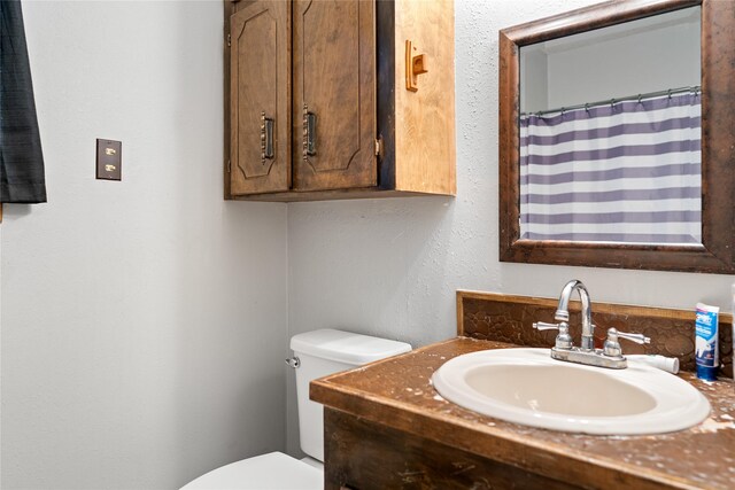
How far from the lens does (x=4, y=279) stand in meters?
1.30

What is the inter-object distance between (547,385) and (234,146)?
1203 millimetres

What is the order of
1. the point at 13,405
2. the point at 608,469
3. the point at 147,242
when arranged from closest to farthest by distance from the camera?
the point at 608,469, the point at 13,405, the point at 147,242

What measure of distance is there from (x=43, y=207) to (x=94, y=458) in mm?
728

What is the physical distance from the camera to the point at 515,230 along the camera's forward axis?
1.34 m

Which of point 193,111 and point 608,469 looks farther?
point 193,111

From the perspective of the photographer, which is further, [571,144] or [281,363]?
[281,363]

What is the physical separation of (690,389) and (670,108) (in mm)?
606

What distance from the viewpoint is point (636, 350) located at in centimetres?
116

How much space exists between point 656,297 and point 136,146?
146 centimetres

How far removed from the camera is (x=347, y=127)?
4.39 ft

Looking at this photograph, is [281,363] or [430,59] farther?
[281,363]

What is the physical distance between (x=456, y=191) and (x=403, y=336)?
1.61ft

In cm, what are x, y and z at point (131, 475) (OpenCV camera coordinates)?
(-72, 70, 155)

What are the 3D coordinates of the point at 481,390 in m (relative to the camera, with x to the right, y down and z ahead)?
(0.25, 0.32, 1.11)

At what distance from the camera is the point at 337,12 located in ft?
4.46

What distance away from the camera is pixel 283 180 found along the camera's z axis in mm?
1500

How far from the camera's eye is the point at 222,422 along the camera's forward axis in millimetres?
1777

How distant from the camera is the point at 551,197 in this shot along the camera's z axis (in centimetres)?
129

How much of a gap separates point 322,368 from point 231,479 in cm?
39

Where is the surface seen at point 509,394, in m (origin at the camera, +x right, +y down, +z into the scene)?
(0.32, 0.33, 1.14)

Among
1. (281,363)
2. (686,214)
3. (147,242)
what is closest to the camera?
(686,214)

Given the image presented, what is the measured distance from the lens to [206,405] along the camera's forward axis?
5.68 feet
